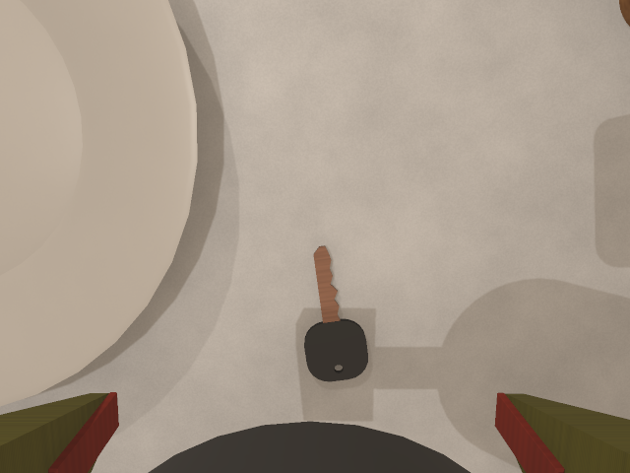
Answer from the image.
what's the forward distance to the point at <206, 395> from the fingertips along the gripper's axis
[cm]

10.8 cm

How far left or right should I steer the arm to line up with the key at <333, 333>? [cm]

1.1 cm right

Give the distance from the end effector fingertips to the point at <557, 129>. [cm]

16.3 cm

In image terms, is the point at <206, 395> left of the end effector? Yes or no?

yes

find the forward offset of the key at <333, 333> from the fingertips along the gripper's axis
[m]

0.104 m

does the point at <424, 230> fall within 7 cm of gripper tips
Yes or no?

no

